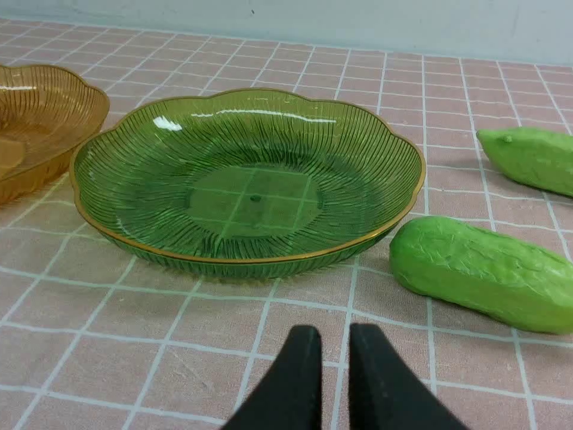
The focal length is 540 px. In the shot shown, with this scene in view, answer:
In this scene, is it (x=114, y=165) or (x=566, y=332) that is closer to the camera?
(x=566, y=332)

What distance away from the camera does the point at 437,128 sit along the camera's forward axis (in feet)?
1.737

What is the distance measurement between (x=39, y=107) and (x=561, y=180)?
457 millimetres

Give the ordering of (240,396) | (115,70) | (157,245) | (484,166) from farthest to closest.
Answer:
(115,70)
(484,166)
(157,245)
(240,396)

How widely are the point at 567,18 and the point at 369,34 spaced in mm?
245

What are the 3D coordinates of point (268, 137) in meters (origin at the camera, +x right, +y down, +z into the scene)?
(-0.015, -0.067, 0.471)

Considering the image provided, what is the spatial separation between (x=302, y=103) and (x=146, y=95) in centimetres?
20.5

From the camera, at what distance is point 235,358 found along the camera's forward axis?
0.959ft

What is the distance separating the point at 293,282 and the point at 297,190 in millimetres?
108

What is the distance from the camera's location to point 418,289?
31.8 centimetres

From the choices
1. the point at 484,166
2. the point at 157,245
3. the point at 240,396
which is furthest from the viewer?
the point at 484,166

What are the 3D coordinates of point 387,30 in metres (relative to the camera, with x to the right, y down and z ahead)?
(0.133, -0.244, 0.714)

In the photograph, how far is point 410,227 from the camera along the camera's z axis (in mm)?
315

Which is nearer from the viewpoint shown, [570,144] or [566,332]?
[566,332]

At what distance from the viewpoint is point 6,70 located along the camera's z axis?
524 millimetres

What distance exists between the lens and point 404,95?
1.970ft

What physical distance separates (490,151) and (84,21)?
629 mm

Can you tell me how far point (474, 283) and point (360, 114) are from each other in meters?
0.210

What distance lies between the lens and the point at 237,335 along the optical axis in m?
0.305

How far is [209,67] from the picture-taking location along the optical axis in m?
0.666

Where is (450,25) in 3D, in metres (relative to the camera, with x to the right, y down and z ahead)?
(0.211, -0.244, 0.693)

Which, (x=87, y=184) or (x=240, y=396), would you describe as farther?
(x=87, y=184)

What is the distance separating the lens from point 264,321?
314 mm
